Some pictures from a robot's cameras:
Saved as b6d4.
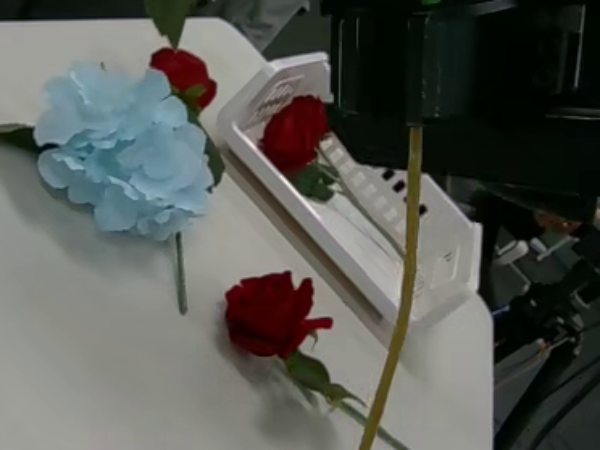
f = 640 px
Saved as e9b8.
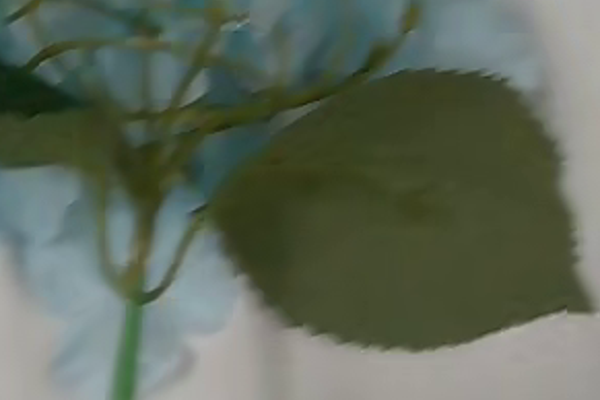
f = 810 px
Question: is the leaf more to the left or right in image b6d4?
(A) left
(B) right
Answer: (A)

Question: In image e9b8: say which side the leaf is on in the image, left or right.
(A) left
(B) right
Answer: (B)

